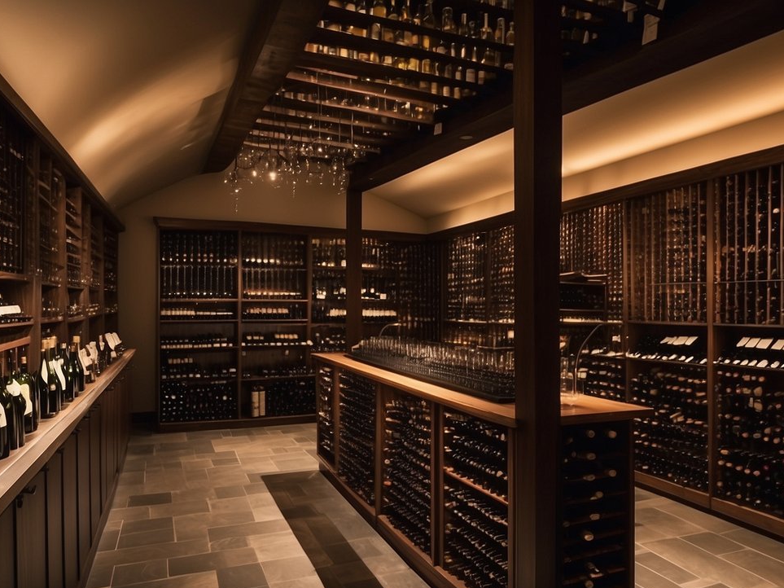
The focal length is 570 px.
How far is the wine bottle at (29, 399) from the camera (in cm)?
282.6
